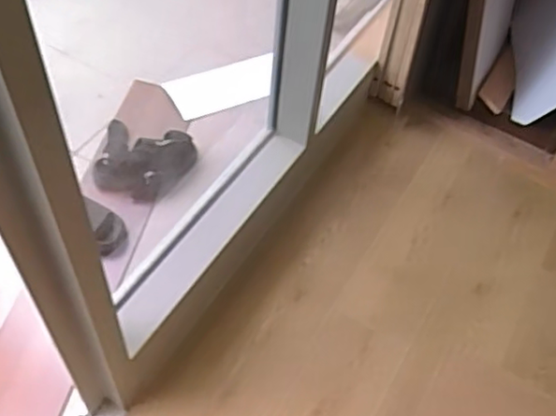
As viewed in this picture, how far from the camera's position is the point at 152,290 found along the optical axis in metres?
1.238

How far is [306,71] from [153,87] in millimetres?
626

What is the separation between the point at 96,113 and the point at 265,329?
820mm

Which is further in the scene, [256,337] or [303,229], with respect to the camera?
[303,229]

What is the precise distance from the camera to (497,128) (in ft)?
5.737

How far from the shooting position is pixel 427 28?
1604 millimetres

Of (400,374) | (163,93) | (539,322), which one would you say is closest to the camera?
(400,374)

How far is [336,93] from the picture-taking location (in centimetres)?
172.3

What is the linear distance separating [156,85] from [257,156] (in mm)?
550

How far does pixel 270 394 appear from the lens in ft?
4.166

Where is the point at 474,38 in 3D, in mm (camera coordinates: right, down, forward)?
(516, -445, 1646)

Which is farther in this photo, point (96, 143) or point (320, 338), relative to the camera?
point (96, 143)

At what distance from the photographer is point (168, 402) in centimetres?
124.5

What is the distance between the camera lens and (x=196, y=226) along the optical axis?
53.92 inches

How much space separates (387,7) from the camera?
167.6cm

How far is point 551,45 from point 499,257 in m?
0.555

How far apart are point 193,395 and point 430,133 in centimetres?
95.5

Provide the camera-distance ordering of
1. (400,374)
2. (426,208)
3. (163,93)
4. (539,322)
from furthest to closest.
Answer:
(163,93), (426,208), (539,322), (400,374)

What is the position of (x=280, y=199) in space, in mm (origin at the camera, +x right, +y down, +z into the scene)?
(6, -20, 1502)

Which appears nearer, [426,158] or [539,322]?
[539,322]

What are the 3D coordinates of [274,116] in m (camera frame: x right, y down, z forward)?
(-0.007, -0.223, 1.547)

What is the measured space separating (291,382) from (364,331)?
20.4 cm

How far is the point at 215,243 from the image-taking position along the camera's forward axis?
134.9cm
